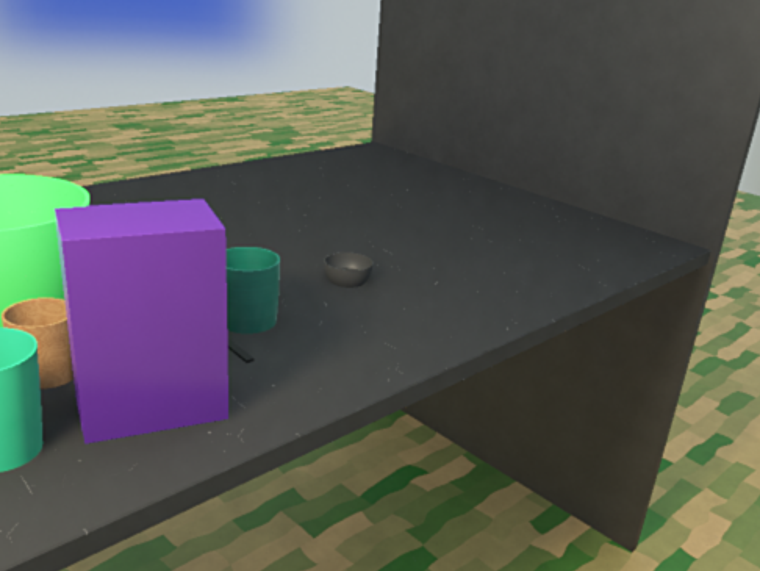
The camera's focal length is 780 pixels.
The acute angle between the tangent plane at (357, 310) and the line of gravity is 90°.
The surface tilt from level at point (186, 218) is 0°.
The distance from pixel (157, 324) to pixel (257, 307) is 254 mm.
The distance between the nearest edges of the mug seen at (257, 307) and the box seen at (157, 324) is 114 mm.
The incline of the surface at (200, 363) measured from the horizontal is 90°.
